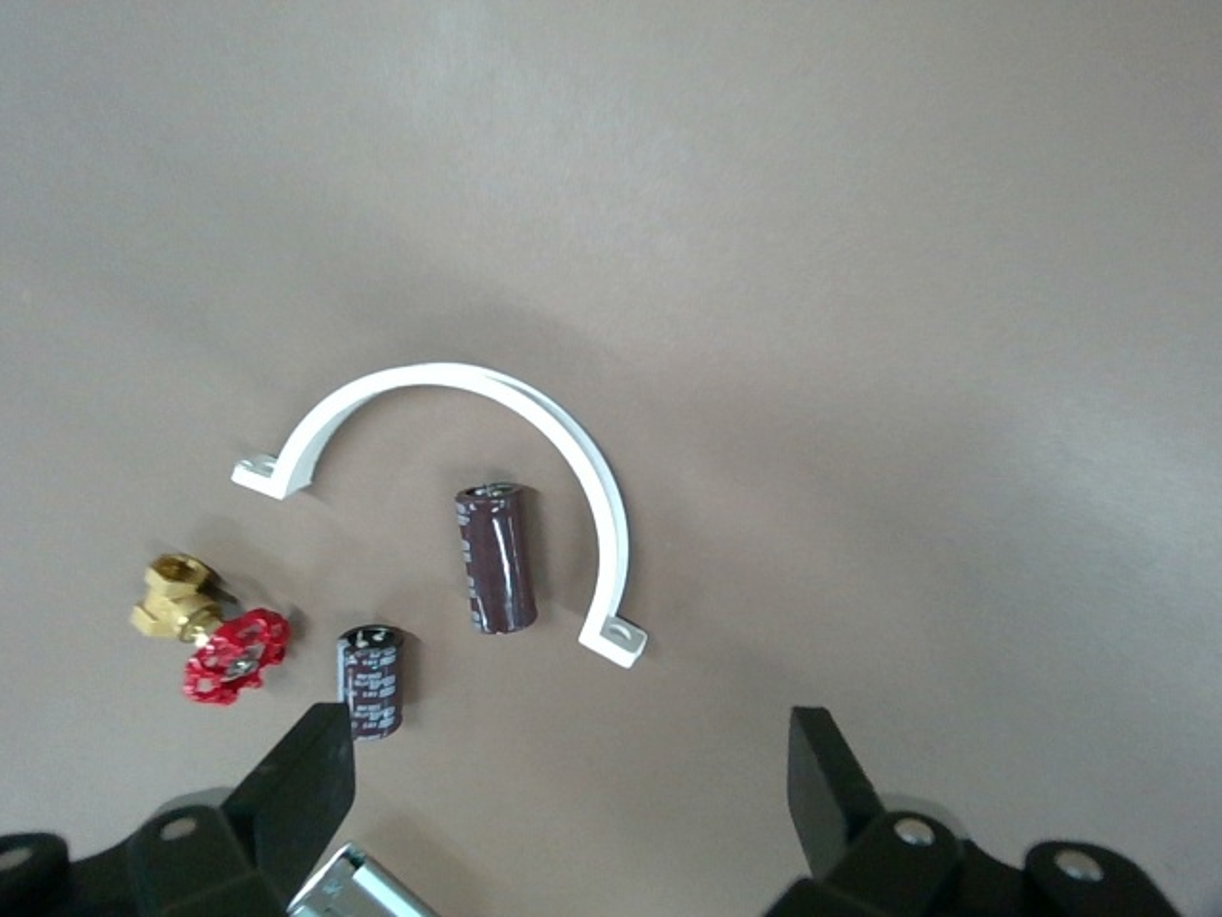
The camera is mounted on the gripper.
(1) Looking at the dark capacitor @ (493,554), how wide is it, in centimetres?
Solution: 2.9cm.
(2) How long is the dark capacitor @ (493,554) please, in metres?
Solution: 0.065m.
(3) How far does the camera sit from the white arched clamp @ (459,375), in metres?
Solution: 0.309m.
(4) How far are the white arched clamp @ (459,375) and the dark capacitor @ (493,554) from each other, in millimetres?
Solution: 77mm.
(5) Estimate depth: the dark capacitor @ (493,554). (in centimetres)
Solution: 31.7cm.
